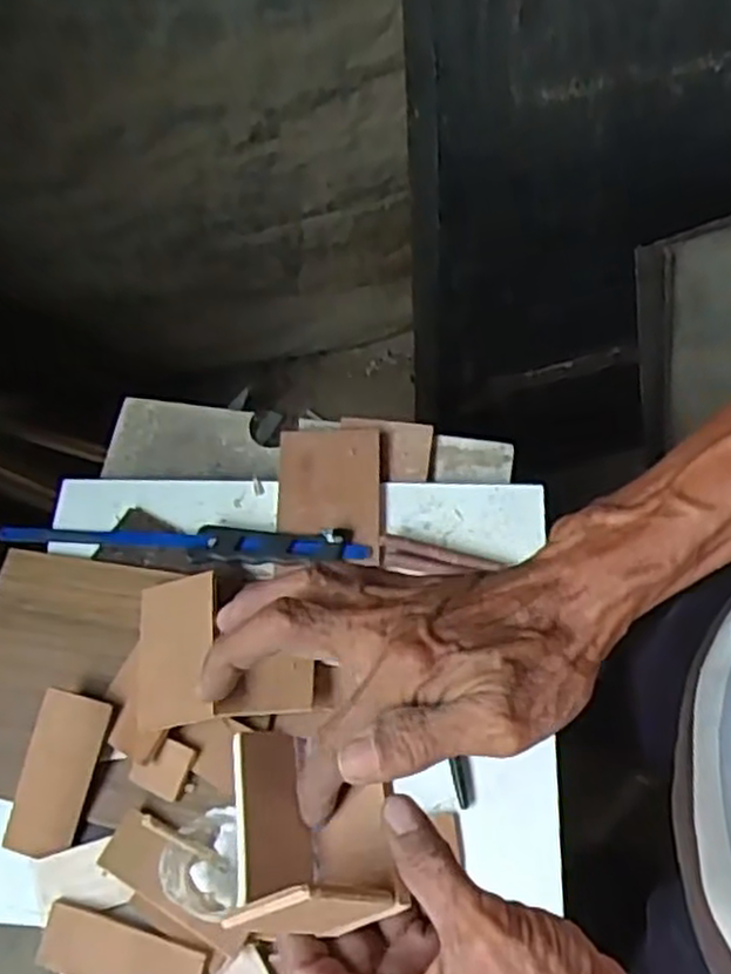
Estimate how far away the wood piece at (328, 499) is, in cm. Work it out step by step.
Edges: (371, 428), (372, 563)
Real size across the line of sight ≈ 11.0 cm
Size in the image = √((372 − 371)² + (563 − 428)²) = 135 px
Focal length ≈ 850 px
Depth = focal length × real size / size in the image = 850 × 11.0 / 135 = 69.3 cm
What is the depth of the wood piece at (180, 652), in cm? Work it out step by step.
Edges: (176, 580), (174, 728)
Real size across the line of sight ≈ 10.6 cm
Size in the image = √((176 − 174)² + (728 − 580)²) = 148 px
Depth = focal length × real size / size in the image = 850 × 10.6 / 148 = 60.9 cm
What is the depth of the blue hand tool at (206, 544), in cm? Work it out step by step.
Edges: (0, 535), (371, 548)
Real size across the line of sight ≈ 29.5 cm
Size in the image = √((371 − 0)² + (548 − 535)²) = 371 px
Depth = focal length × real size / size in the image = 850 × 29.5 / 371 = 67.6 cm
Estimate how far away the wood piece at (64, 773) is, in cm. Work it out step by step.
Edges: (81, 694), (31, 856)
Real size across the line of sight ≈ 12.1 cm
Size in the image = √((81 − 31)² + (856 − 694)²) = 170 px
Depth = focal length × real size / size in the image = 850 × 12.1 / 170 = 60.5 cm
